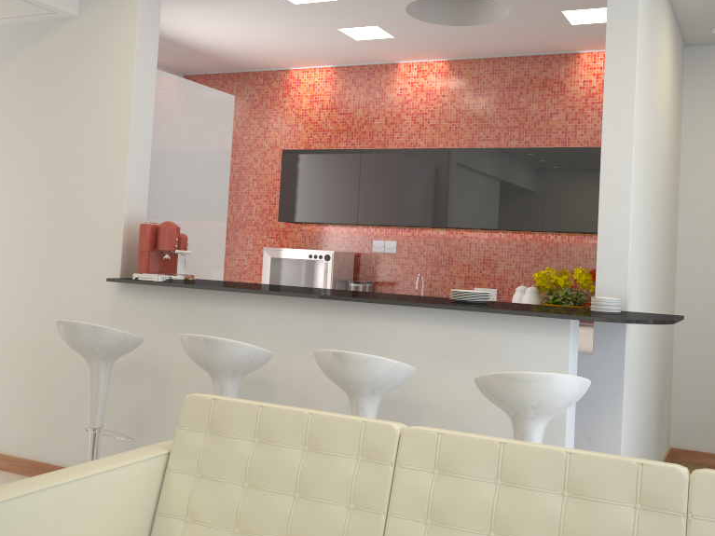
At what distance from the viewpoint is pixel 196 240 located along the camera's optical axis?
5618mm

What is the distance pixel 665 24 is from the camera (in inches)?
201

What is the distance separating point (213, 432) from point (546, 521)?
1.09 m

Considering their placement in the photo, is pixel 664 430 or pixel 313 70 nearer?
pixel 664 430

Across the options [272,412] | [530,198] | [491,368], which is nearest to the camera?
[272,412]

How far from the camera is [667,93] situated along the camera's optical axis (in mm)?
5374

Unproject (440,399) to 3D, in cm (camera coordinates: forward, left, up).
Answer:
(387, -39, -61)

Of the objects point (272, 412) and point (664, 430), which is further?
point (664, 430)

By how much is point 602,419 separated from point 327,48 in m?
4.18

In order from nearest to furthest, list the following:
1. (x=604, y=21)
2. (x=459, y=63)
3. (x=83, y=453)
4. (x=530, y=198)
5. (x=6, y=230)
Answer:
1. (x=83, y=453)
2. (x=6, y=230)
3. (x=604, y=21)
4. (x=530, y=198)
5. (x=459, y=63)

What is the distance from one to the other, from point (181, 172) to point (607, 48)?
2.80 meters

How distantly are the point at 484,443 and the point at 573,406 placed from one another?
157 cm

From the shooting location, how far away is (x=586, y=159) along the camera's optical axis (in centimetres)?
629

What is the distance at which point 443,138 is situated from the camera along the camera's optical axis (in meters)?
7.18

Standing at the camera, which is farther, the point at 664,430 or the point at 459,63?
the point at 459,63

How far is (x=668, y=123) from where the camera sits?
216 inches

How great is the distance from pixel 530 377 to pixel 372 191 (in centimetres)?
416

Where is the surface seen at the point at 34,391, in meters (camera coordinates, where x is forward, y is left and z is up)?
(5.01, 1.93, -0.74)

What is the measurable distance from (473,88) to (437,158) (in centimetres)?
76

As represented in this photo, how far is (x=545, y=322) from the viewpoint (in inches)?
144

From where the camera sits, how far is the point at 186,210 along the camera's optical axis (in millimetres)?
5507

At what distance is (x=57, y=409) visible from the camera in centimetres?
492

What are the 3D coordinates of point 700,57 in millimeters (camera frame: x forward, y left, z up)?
(6254, -2649, 1625)
